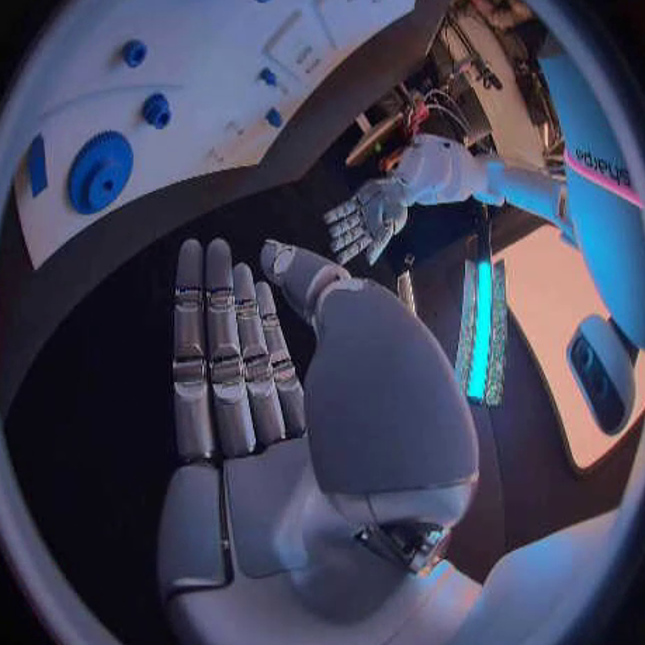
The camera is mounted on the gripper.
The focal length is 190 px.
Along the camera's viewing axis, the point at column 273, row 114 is 8.7 inches out.
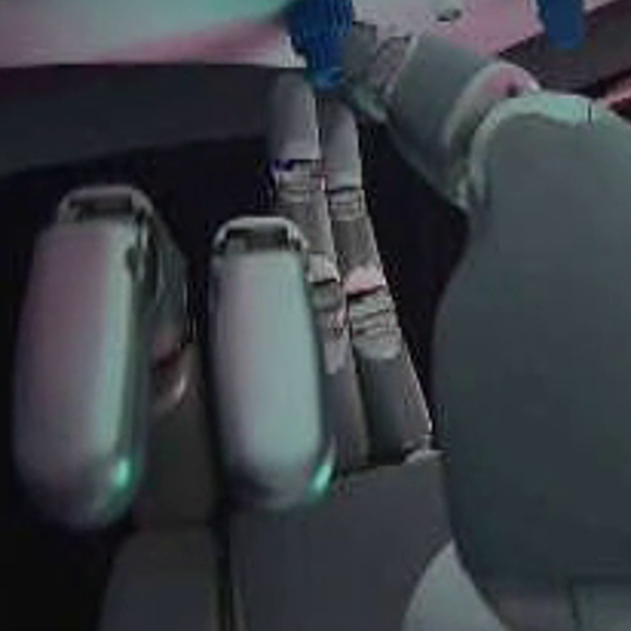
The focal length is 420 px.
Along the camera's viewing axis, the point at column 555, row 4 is 5.2 inches out.
